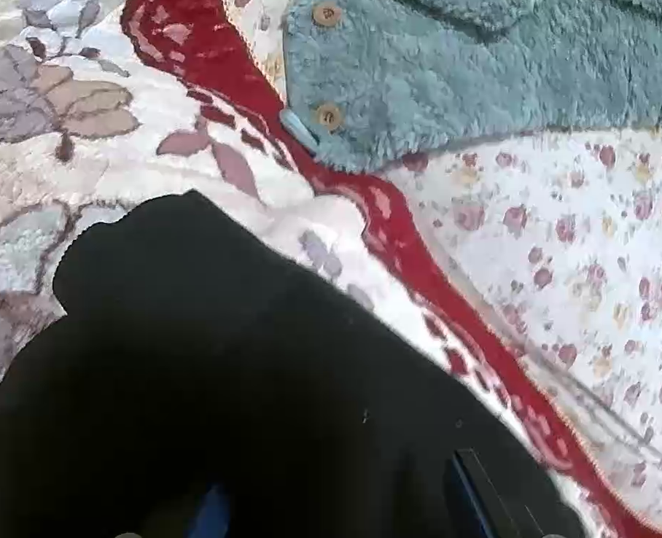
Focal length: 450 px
Q1. Which is closer to where the photo was taken from, the surface at x=231, y=100 or the surface at x=535, y=220?
(1) the surface at x=535, y=220 (2) the surface at x=231, y=100
A1. (2)

Q2. Quick one: depth of the surface at x=606, y=196?
(1) 798 mm (2) 223 mm (3) 422 mm (4) 1509 mm
A2. (3)

Q3. How far off is the surface at x=633, y=501 from whoever took this picture?
(1) 1794 mm (2) 901 mm (3) 227 mm (4) 452 mm
A3. (4)

Q4. What's the depth of the surface at x=654, y=168 in this frame?
(1) 265 mm (2) 171 mm (3) 110 mm (4) 411 mm
A4. (4)

